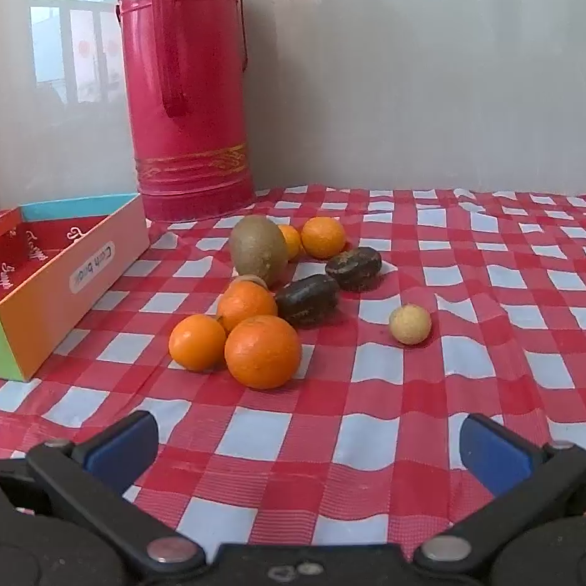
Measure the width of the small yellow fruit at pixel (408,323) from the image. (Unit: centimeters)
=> 2.5 centimeters
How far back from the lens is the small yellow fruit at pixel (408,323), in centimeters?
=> 27.5 centimeters
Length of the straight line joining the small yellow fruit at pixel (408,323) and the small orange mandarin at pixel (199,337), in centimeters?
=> 12.3 centimeters
